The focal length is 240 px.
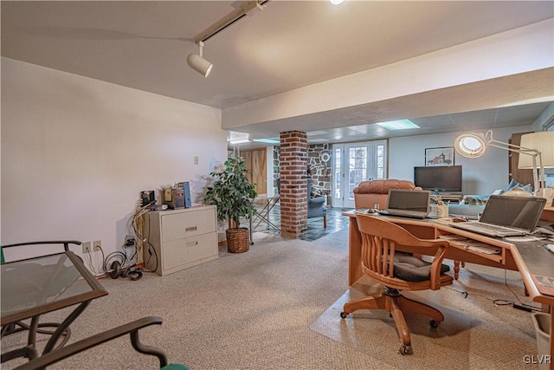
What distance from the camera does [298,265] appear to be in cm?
299

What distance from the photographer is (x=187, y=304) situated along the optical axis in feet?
7.05

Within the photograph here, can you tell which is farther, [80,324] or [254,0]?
[80,324]

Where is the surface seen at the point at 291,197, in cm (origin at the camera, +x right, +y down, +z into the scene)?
(24, 22, 414)

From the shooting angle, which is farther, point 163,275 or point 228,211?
point 228,211

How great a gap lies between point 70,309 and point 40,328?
16.2 inches

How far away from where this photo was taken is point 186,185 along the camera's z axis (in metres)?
3.15

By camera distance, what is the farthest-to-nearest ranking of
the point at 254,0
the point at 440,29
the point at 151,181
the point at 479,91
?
1. the point at 151,181
2. the point at 479,91
3. the point at 440,29
4. the point at 254,0

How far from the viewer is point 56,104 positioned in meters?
2.48

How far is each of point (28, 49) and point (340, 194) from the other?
22.7 feet

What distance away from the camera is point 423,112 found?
2.97m

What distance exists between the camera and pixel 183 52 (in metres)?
2.13

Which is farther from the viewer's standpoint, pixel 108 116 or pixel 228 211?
pixel 228 211

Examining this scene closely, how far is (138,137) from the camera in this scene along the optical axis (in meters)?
3.08

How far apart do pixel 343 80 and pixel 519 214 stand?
1.94 m

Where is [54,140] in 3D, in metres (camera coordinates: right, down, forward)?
(-2.27, -0.45, 2.47)

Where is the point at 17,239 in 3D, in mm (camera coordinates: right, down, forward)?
(-2424, 510, 2271)

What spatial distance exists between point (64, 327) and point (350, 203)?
278 inches

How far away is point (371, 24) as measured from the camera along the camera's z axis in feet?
5.71

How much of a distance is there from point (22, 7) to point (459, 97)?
351 cm

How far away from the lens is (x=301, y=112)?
3031mm

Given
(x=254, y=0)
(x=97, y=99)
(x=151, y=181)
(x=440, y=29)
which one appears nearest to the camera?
(x=254, y=0)

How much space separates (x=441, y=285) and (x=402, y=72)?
6.14ft
